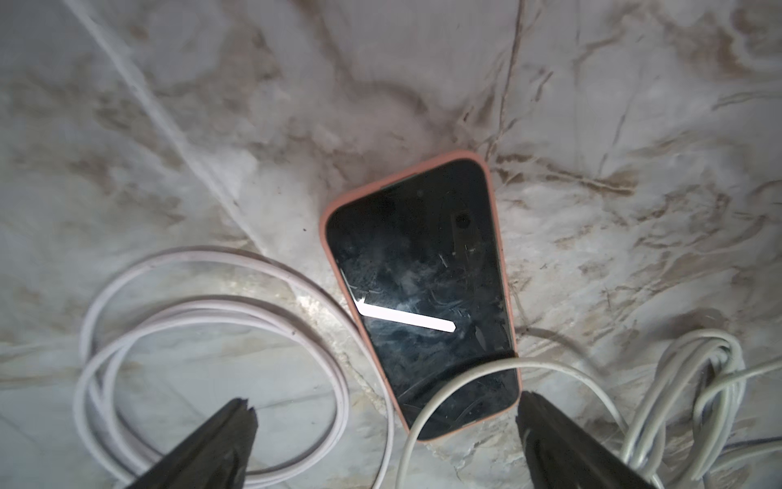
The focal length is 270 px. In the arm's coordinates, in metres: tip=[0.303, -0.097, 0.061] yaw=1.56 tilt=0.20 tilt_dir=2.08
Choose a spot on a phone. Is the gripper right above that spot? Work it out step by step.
Phone: at (408, 235)
Where the gripper would land: (372, 335)
Gap right in the picture ≈ 0.017 m
Gap up in the picture ≈ 0.046 m
Picture right, in the arm's axes = (cos(yaw), sin(yaw)) = (cos(1.56), sin(1.56)) = (0.011, 1.000)
Picture up, in the arm's axes = (-sin(yaw), cos(yaw)) = (-1.000, 0.011)
Move = gap right × picture right + gap up × picture up = 0.017 × (0.011, 1.000) + 0.046 × (-1.000, 0.011) = (-0.046, 0.018) m
New position = tip + move = (0.303, -0.097) + (-0.046, 0.018) = (0.257, -0.079) m
Distance to move = √((-0.046)² + 0.018²) = 0.049 m
Lined up (within 0.02 m)? 0.049 ≥ 0.02, so no
